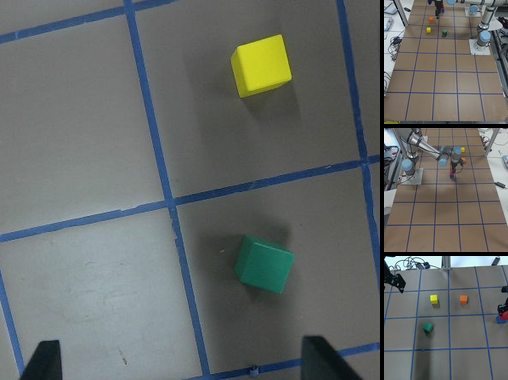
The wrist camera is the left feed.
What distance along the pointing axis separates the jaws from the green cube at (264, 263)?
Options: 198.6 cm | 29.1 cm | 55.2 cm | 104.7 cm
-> 29.1 cm
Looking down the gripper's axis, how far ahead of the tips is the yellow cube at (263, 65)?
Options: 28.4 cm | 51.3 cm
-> 28.4 cm
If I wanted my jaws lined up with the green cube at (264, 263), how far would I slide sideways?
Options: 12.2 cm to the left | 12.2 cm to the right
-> 12.2 cm to the right
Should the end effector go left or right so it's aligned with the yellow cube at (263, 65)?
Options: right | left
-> right
